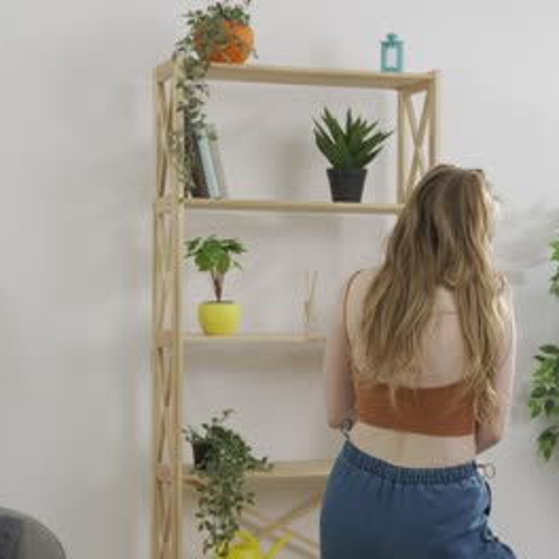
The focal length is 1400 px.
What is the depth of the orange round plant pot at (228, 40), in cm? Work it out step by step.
Edge pixels: (193, 42), (254, 42)
Physical size ≈ 18.9 cm
Size in the image = 254 - 193 = 61 px
Depth = focal length · physical size / size in the image = 1400 · 18.9 / 61 = 433.8 cm
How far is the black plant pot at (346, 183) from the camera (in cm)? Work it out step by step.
Edge pixels: (326, 175), (366, 175)
Physical size ≈ 13.1 cm
Size in the image = 366 - 326 = 40 px
Depth = focal length · physical size / size in the image = 1400 · 13.1 / 40 = 458.5 cm
